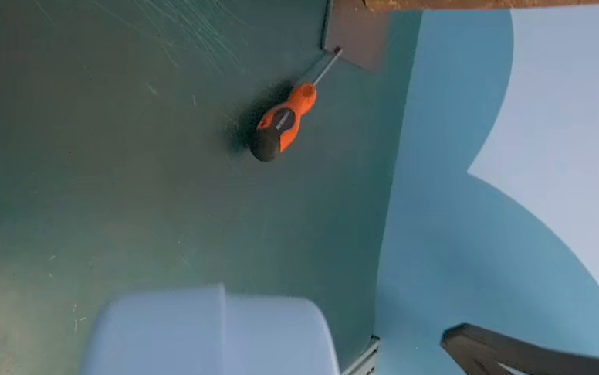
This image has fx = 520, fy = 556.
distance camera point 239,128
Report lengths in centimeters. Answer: 35.2 centimeters
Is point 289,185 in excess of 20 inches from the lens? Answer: Nope
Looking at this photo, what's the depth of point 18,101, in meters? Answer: 0.198 meters
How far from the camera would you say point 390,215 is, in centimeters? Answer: 71.8 centimeters
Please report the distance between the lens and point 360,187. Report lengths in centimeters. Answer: 59.8 centimeters
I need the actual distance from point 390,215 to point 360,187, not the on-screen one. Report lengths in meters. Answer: 0.136 meters
